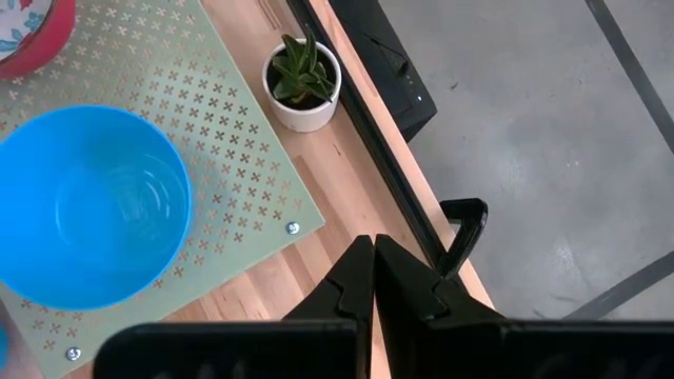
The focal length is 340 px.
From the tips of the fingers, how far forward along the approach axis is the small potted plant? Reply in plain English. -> About 0.242 m.
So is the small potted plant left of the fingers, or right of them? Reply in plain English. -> Left for the small potted plant.
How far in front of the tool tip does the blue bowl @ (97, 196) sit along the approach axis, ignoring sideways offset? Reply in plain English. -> 0.125 m from the fingertips.
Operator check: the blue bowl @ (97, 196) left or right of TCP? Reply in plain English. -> Confirmed: left.
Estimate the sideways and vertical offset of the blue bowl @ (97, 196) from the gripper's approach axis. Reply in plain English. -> The alignment correction needed for the blue bowl @ (97, 196) in the gripper frame is 0.184 m to the left and 0.031 m down.
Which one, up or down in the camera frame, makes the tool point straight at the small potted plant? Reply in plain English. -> Shift up, then it points at the small potted plant.
